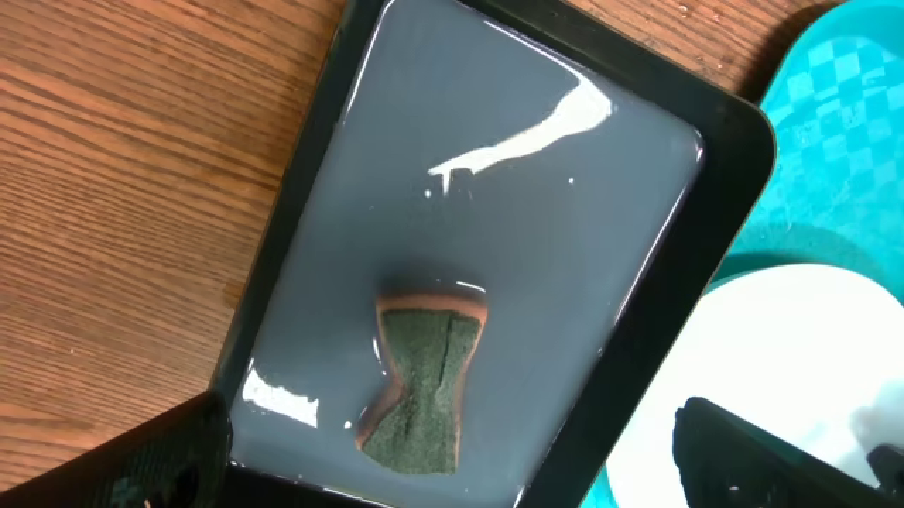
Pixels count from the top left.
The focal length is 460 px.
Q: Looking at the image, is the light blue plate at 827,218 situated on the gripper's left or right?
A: Measured against the claw, the light blue plate at 827,218 lies right.
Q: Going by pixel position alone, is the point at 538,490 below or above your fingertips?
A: In the photo, the point at 538,490 is below the fingertips.
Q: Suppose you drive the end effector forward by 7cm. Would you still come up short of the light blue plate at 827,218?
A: Yes.
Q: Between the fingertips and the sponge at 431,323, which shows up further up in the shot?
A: In the shot, the sponge at 431,323 appears further up.
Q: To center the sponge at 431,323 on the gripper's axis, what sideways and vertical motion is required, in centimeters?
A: The in-plane displacement from the gripper axis to the sponge at 431,323 amounts to 1.0cm to the left and 4.7cm down.
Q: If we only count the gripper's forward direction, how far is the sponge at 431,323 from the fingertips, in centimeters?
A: The forward distance from the fingertips along the gripper's axis to the sponge at 431,323 is 10.2cm.
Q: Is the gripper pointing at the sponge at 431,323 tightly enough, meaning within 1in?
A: No.
